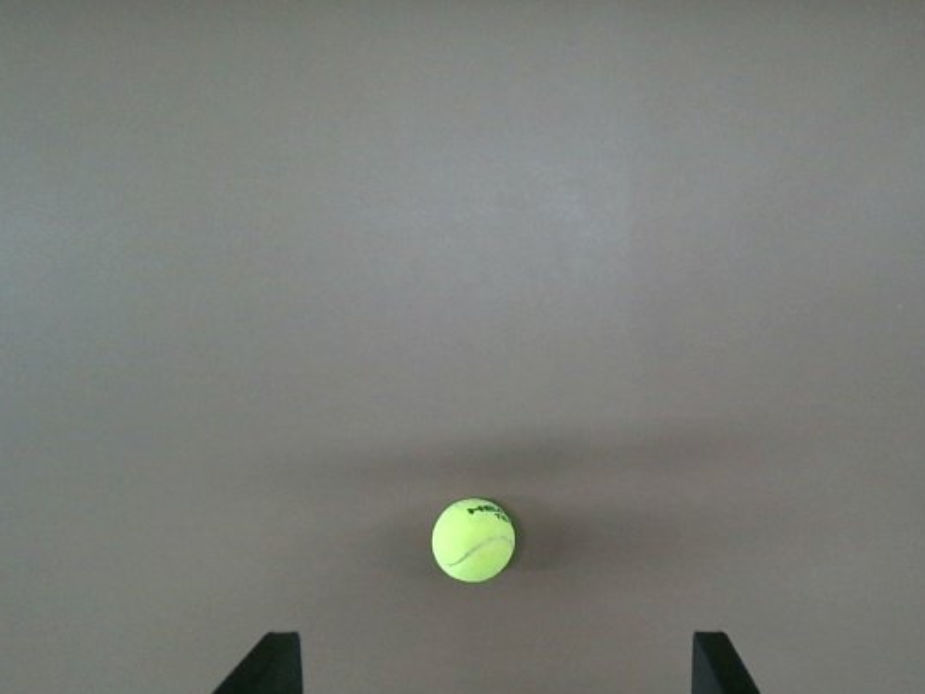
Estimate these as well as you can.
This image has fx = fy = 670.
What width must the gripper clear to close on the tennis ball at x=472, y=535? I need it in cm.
6.6 cm.
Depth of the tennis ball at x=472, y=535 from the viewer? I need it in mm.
533 mm.
